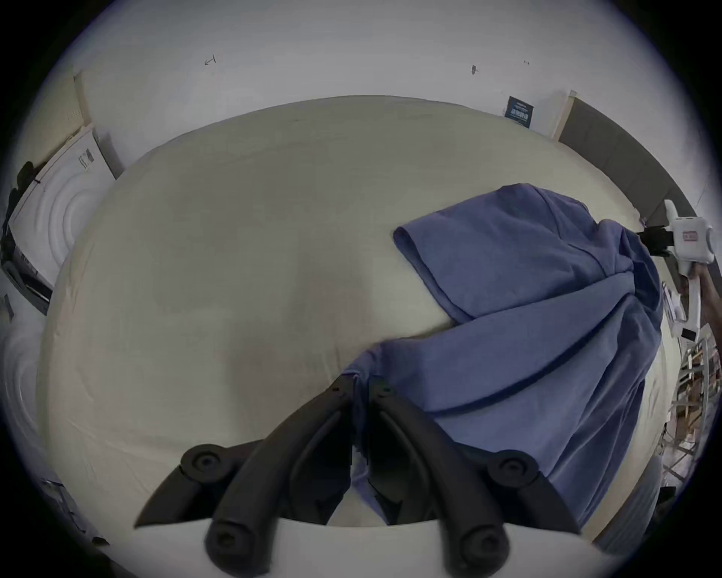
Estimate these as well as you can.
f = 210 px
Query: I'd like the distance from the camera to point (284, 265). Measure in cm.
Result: Roughly 16.9 centimeters from the viewpoint.
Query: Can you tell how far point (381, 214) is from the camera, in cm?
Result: I'd estimate 17.9 centimeters.
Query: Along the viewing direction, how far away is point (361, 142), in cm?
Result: Maybe 26.6 centimeters.
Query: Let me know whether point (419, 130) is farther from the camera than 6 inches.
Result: yes
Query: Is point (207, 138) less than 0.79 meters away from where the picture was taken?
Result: yes
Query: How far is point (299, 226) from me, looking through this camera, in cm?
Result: Roughly 17.4 centimeters from the viewpoint.
